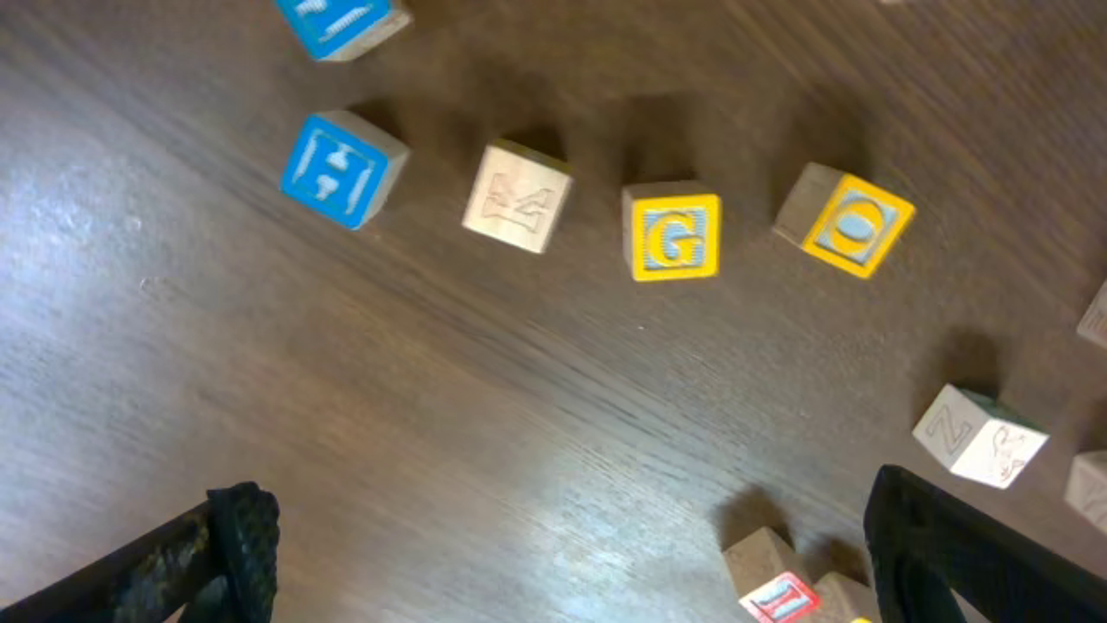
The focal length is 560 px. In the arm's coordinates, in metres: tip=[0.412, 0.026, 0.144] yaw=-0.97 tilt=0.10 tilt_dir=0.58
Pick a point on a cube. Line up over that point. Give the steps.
Cube: at (981, 442)
Spot straight below the gripper: (551, 265)
Gap right in the image ≈ 0.186 m
Gap up in the image ≈ -0.069 m
Image right, in the arm's axes = (cos(yaw), sin(yaw)) = (cos(-0.97), sin(-0.97)) = (0.565, -0.825)
Image up, in the arm's axes = (-sin(yaw), cos(yaw)) = (0.825, 0.565)
Move = gap right · image right + gap up · image up = 0.186 · (0.565, -0.825) + (-0.069) · (0.825, 0.565) = (0.048, -0.192) m
New position = tip + move = (0.412, 0.026) + (0.048, -0.192) = (0.460, -0.166) m
Length of the move = √(0.048² + (-0.192)²) = 0.198 m
Already lined up (within 0.02 m)? 0.198 ≥ 0.02, so no
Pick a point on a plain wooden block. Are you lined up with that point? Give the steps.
Plain wooden block: at (524, 182)
Spot straight below the gripper: (551, 265)
Gap right in the image ≈ -0.010 m
Gap up in the image ≈ 0.038 m
Image right, in the arm's axes = (cos(yaw), sin(yaw)) = (cos(-0.97), sin(-0.97)) = (0.565, -0.825)
Image up, in the arm's axes = (-sin(yaw), cos(yaw)) = (0.825, 0.565)
Move = gap right · image right + gap up · image up = -0.010 · (0.565, -0.825) + 0.038 · (0.825, 0.565) = (0.026, 0.030) m
New position = tip + move = (0.412, 0.026) + (0.026, 0.030) = (0.438, 0.056) m
Length of the move = √(0.026² + 0.030²) = 0.040 m
Lined up (within 0.02 m)? 0.040 ≥ 0.02, so no
